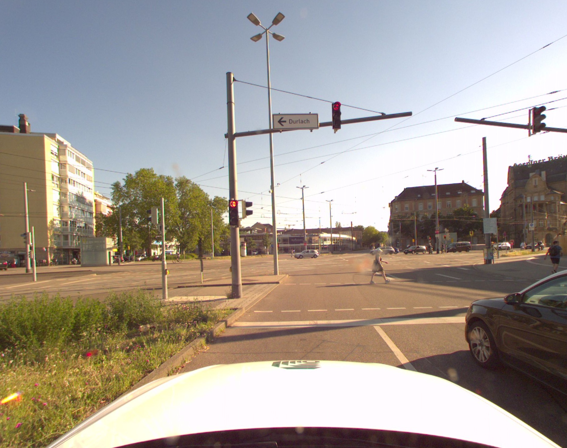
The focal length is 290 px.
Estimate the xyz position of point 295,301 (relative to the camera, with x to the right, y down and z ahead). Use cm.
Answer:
(37, 229, 852)

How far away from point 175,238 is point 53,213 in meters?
21.7

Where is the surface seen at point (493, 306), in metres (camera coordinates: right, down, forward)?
(2.57, 1.00, 3.43)

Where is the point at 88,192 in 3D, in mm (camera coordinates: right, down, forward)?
(-43430, -6689, 67615)

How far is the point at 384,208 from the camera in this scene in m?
31.1

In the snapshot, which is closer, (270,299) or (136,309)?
(136,309)

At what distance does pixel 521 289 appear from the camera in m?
3.20

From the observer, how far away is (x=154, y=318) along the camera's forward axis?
6.05m

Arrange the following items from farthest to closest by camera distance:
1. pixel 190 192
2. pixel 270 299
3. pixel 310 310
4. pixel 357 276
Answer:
pixel 190 192
pixel 357 276
pixel 270 299
pixel 310 310

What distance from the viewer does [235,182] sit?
32.0 ft

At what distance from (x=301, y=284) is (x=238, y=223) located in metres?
4.66

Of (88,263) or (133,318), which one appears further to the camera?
(88,263)

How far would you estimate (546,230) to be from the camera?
7568 cm

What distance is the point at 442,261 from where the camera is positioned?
90.1 feet

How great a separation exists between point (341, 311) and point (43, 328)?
588 centimetres

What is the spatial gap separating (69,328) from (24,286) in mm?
15822

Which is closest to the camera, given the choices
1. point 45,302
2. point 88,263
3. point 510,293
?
point 510,293

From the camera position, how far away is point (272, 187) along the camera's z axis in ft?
56.3

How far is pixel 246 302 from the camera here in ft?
27.8

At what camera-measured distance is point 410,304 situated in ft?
25.5

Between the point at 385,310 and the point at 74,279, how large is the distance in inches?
843

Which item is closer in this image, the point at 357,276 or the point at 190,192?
the point at 357,276

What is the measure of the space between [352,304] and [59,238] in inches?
2595
